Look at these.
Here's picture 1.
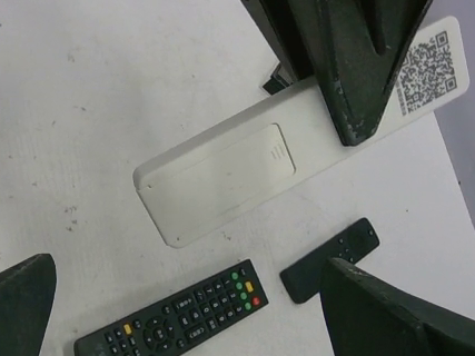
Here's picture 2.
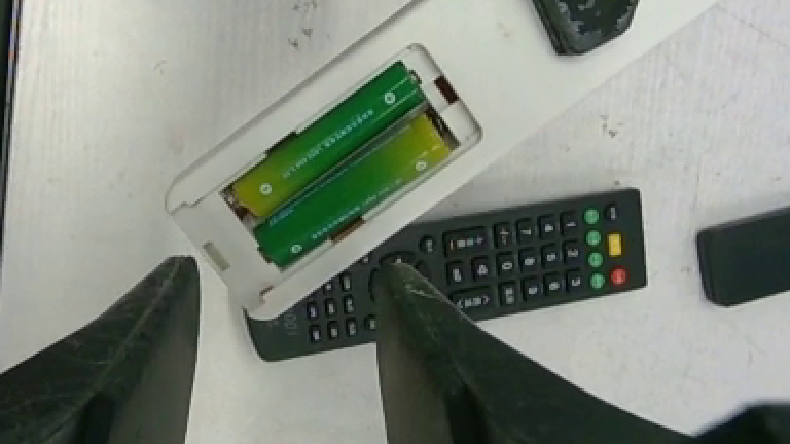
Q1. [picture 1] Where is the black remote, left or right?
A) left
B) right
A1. A

